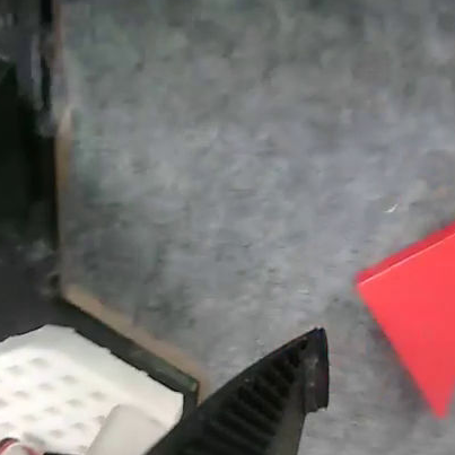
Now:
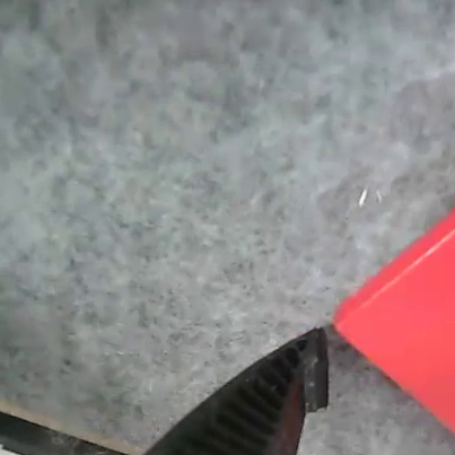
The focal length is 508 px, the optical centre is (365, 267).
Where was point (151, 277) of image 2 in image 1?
[237, 228]
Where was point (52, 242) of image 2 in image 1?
[176, 187]
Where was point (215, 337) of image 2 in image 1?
[266, 279]
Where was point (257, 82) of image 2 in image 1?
[348, 126]
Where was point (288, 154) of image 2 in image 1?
[354, 171]
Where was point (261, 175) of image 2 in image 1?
[334, 180]
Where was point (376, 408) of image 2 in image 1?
[360, 353]
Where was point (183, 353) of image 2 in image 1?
[240, 286]
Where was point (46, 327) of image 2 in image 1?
[149, 247]
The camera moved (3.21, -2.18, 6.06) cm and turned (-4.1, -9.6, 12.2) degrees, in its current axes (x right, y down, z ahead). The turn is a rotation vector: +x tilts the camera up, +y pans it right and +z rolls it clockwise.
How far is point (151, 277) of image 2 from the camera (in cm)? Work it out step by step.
Same point in image 1: (237, 228)
Lens distortion: small
Corrected for the turn = (237, 228) rotated by (4.1, 9.6, -12.2) degrees = (315, 212)
Parallax in x = 315 − 151 = 164 px
Pixels from centre = 315 − 365 = -50 px
Depth = (focal length × move right − pixels from centre × move ahead) / parallax = (508 × 3.21 − (-50) × 6.06) / 164 = (1630.68 − (-303)) / 164 = 1933.68 / 164 = 11.8 cm
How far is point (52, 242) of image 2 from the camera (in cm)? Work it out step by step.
Same point in image 1: (176, 187)
Lens distortion: small
Corrected for the turn = (176, 187) rotated by (4.1, 9.6, -12.2) degrees = (250, 186)
Parallax in x = 250 − 52 = 198 px
Pixels from centre = 250 − 365 = -115 px
Depth = (focal length × move right − pixels from centre × move ahead) / parallax = (508 × 3.21 − (-115) × 6.06) / 198 = (1630.68 − (-696.9)) / 198 = 2327.58 / 198 = 11.8 cm
